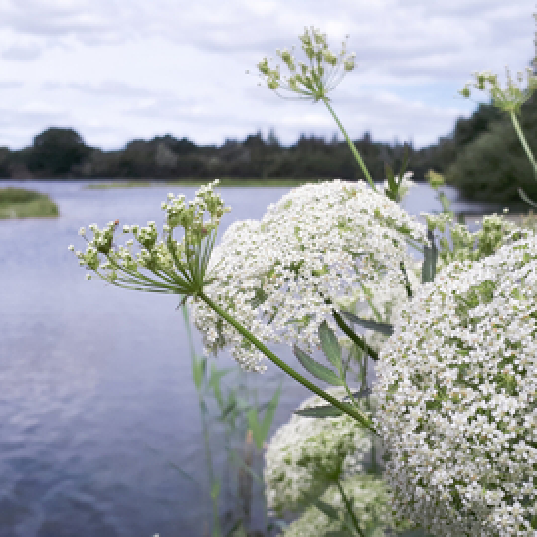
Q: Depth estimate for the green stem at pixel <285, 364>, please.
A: 26.7 cm
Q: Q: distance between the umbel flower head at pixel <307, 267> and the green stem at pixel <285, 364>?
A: 5.2 cm
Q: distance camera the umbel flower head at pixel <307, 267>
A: 30.3 cm
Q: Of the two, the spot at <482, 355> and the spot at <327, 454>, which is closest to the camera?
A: The spot at <482, 355>
